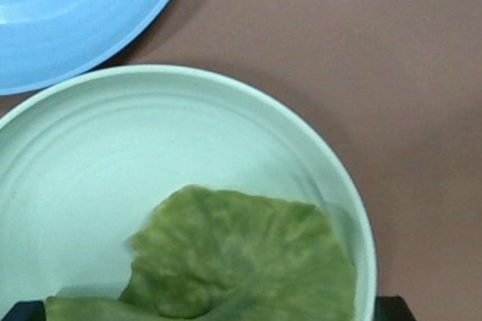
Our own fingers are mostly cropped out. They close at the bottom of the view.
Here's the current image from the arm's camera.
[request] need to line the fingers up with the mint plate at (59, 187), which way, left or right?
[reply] Left.
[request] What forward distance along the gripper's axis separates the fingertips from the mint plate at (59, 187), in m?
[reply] 0.099 m.
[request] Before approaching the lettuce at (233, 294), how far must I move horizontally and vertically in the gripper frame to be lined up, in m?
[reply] Right 0.004 m and down 0.043 m.
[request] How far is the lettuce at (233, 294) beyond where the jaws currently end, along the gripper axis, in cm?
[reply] 9.7 cm.
